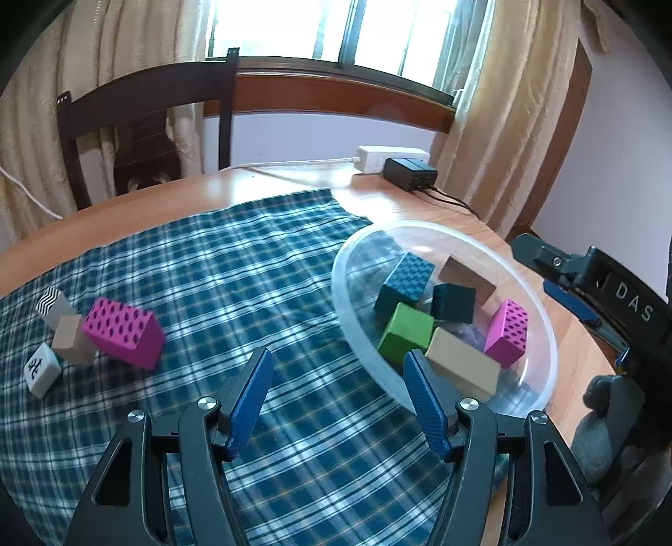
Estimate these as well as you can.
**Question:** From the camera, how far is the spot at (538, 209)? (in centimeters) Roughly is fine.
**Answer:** Around 183 cm

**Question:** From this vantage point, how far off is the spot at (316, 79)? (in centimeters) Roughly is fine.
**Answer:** Around 56 cm

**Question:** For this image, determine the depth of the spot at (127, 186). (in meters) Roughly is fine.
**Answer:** Around 0.38 m

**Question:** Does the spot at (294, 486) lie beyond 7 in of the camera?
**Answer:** No

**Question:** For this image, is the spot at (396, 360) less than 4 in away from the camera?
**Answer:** No

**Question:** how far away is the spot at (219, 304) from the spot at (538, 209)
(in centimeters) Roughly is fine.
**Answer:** Around 269 cm

